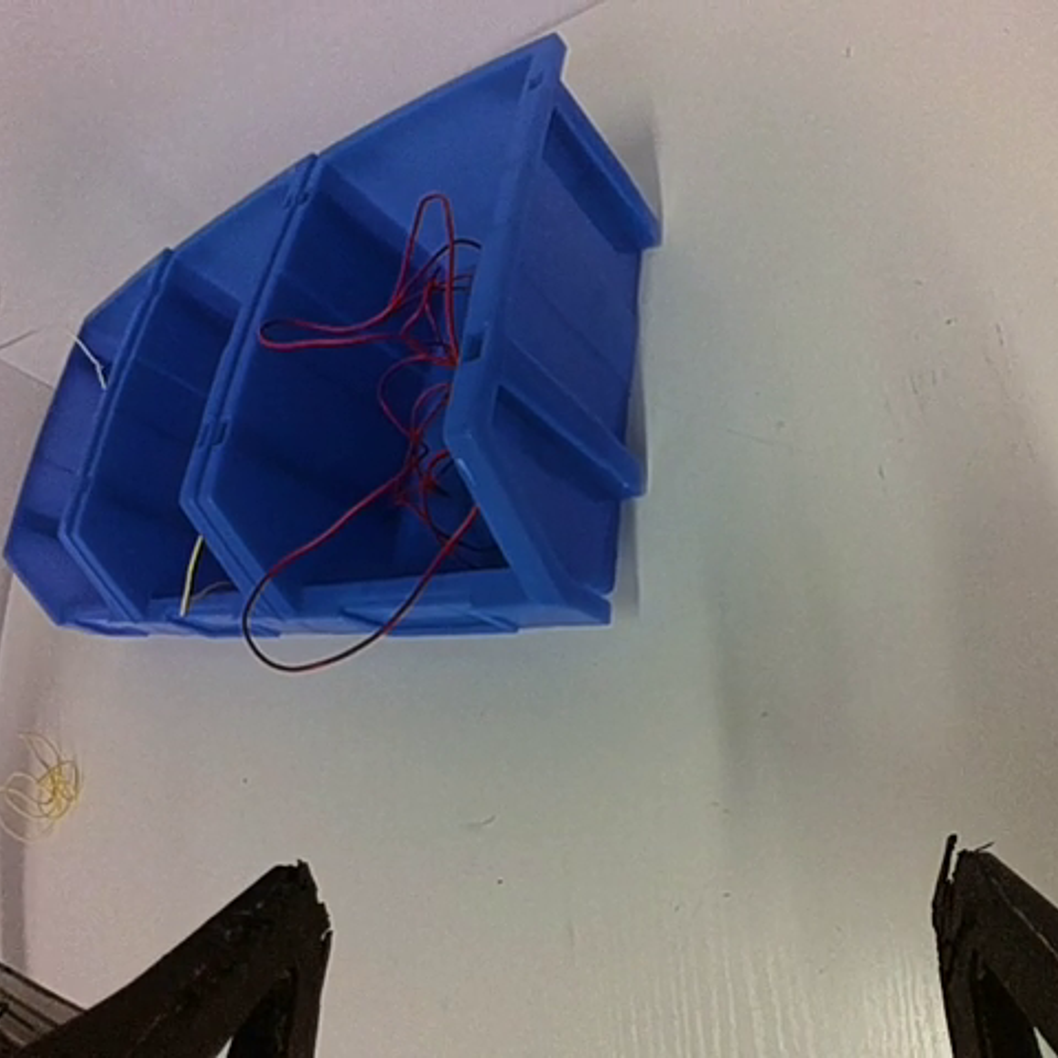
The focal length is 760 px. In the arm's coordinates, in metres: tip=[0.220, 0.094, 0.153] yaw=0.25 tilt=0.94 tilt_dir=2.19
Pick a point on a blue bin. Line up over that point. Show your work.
Blue bin: pixel (298, 441)
Going straight down, the gripper lands at: (850, 854)
Offset right in the image ~ -0.210 m
Offset up in the image ~ 0.176 m
Image right, in the arm's axes = (cos(yaw), sin(yaw)) = (cos(0.25), sin(0.25)) = (0.969, 0.247)
Image up, in the arm's axes = (-sin(yaw), cos(yaw)) = (-0.247, 0.969)
Move = offset right * image right + offset up * image up = -0.210 * (0.969, 0.247) + 0.176 * (-0.247, 0.969) = (-0.247, 0.119) m
New position = tip + move = (0.220, 0.094) + (-0.247, 0.119) = (-0.027, 0.213) m
Distance to move = sqrt((-0.247)**2 + 0.119**2) = 0.274 m
Lined up to begin with (within 0.02 m)? 0.274 >= 0.02, so no
